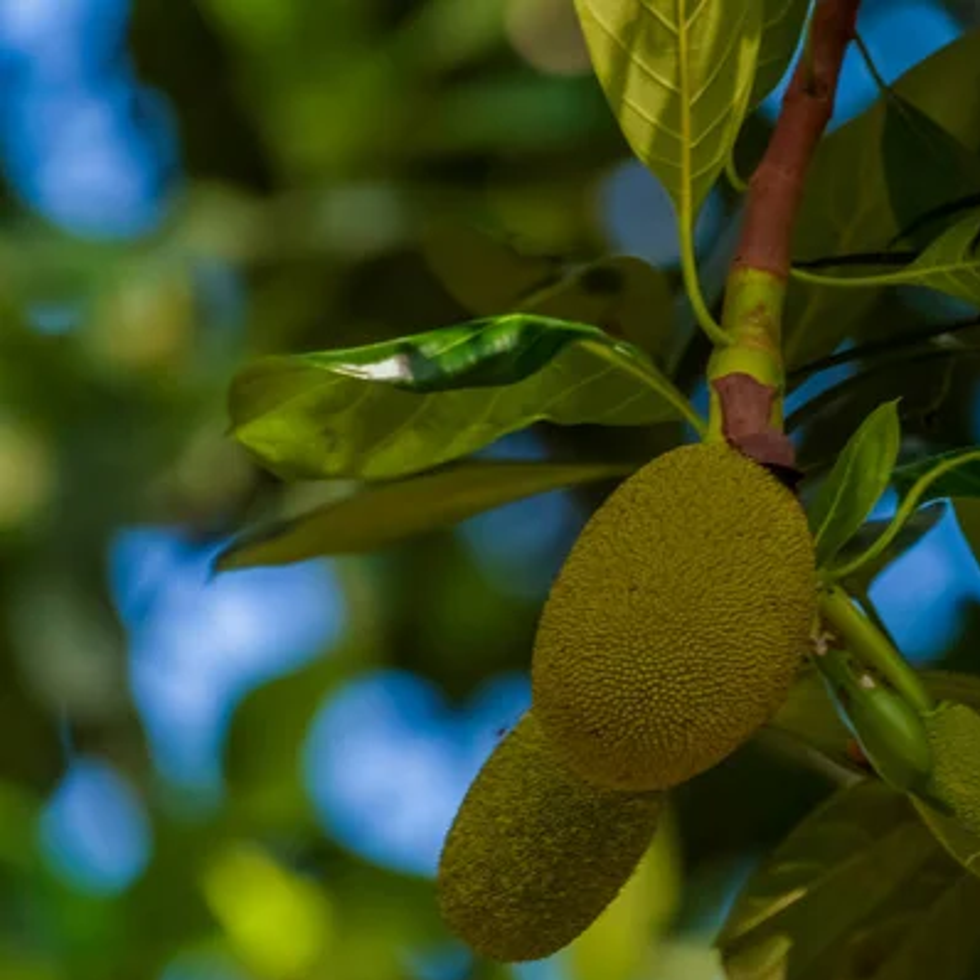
Range to the jackfruit at [675, 621]?
(A) 202.7 centimeters
(B) 386.1 centimeters
(C) 106.4 centimeters
C
Tell me if the jackfruit at [675, 621] is wider than 10 centimeters.
(A) Yes
(B) No
B
From end to end, how long is the jackfruit at [675, 621]?
(A) 10.1 centimeters
(B) 6.7 centimeters
A
The sunlit leaf at [439, 397] — depth?
(A) 121.5 centimeters
(B) 243.7 centimeters
A
Tell me how far it is between the sunlit leaf at [439, 397] and the jackfruit at [675, 621].
(A) 12.4 centimeters
(B) 18.4 centimeters
B
how long is the sunlit leaf at [439, 397]
(A) 24.7 centimeters
(B) 44.8 centimeters
(C) 13.6 centimeters
C
